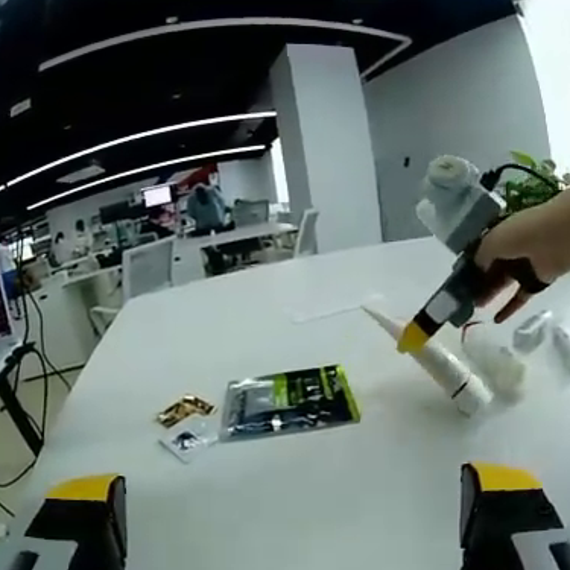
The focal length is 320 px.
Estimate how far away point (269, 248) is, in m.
3.508
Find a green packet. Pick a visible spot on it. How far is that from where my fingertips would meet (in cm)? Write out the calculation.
Where the fingertips would meet: at (286, 448), depth ≈ 12.4 cm
Green packet: at (295, 400), depth ≈ 38.7 cm
Forward = object depth - fingertip depth = 38.7 - 12.4 = 26.3 cm
Right of the fingertips ≈ 0.6 cm
Down from the fingertips ≈ 4.3 cm
Total distance = √(forward² + right² + down²) = √(26.3² + 0.6² + 4.3²) = 26.7 cm
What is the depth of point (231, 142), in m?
5.194
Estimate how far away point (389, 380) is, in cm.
39.6
